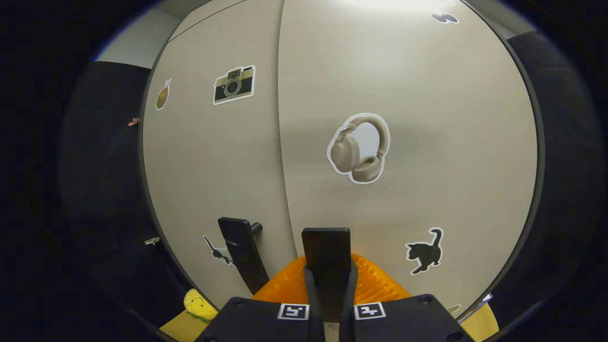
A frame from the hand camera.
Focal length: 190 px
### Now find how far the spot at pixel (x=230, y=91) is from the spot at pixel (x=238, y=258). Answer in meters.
0.175

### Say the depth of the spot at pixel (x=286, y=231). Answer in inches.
6.1

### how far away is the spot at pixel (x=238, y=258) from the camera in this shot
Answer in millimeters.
143

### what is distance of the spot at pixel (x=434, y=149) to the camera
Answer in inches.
4.1

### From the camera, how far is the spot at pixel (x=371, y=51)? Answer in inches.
4.2

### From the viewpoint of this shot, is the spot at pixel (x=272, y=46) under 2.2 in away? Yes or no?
No.

